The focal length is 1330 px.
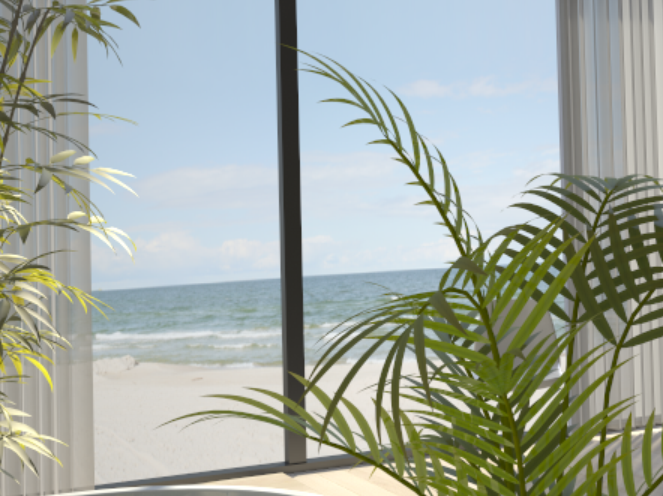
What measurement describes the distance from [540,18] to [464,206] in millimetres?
2536

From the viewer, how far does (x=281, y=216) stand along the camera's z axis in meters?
5.56

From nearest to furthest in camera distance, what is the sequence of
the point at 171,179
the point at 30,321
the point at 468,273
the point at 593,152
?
1. the point at 468,273
2. the point at 30,321
3. the point at 593,152
4. the point at 171,179

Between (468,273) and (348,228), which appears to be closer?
(468,273)

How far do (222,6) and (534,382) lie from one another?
14.7 m

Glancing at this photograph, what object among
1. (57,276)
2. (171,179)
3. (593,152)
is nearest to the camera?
(57,276)

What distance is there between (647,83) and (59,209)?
271cm

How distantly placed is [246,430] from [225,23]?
4824mm

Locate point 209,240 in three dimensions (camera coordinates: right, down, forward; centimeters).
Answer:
(-142, -10, 1590)

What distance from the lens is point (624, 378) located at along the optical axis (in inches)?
237

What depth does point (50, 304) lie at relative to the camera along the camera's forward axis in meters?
5.07

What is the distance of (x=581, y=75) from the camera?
5.89 m

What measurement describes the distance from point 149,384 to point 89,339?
1081cm

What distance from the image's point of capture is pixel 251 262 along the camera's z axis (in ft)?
52.5

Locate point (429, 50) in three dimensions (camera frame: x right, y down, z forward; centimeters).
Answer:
(120, -244, 1621)

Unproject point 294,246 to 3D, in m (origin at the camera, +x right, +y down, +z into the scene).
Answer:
(-0.15, -0.01, 5.55)

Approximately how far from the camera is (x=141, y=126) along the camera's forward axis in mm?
15677

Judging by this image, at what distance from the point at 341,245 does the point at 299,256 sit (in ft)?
34.8

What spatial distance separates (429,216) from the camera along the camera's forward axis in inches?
642

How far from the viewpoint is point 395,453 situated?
173 cm

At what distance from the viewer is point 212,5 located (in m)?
15.8

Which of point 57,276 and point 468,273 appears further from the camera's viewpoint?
point 57,276

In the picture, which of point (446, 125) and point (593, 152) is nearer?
point (593, 152)
